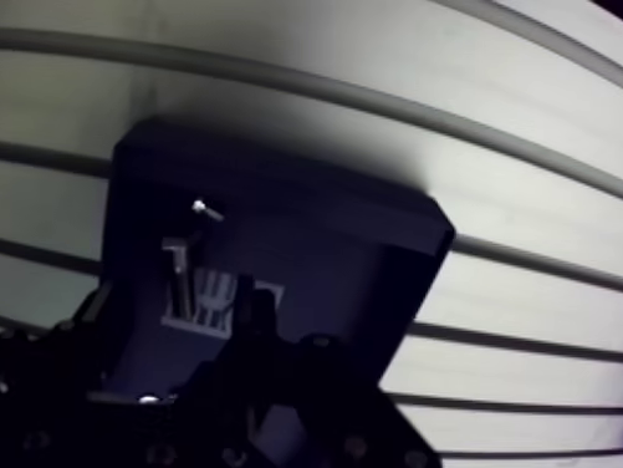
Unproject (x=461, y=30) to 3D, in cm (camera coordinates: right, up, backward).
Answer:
(5.9, 7.8, -16.6)

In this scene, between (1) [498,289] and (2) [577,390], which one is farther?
(2) [577,390]

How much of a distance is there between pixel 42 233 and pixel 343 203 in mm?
136

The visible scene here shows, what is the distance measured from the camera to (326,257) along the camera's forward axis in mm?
201

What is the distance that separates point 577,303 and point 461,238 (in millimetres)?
88

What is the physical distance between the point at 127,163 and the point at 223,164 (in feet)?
0.108

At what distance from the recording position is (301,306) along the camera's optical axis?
0.694 feet

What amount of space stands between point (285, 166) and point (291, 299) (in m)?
0.065

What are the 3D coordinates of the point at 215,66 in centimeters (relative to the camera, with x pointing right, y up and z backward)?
(-3.6, 6.4, -17.1)

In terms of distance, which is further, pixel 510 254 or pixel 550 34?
pixel 510 254

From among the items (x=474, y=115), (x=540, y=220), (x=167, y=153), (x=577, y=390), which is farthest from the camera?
(x=577, y=390)

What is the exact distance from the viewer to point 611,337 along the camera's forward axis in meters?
0.250

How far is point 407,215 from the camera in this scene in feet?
0.555

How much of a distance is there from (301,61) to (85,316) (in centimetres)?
11.7

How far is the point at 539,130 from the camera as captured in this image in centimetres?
18.6

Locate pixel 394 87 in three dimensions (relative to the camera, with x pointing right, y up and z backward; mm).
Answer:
(33, 56, -175)

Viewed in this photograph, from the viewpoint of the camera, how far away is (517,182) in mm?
197

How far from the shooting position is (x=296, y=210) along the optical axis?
164 mm

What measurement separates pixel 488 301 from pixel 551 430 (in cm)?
14.7

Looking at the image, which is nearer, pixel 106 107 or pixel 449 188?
pixel 106 107

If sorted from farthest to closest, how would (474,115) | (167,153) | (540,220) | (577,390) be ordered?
(577,390), (540,220), (474,115), (167,153)

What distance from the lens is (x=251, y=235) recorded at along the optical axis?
193 mm

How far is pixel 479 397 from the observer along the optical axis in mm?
260
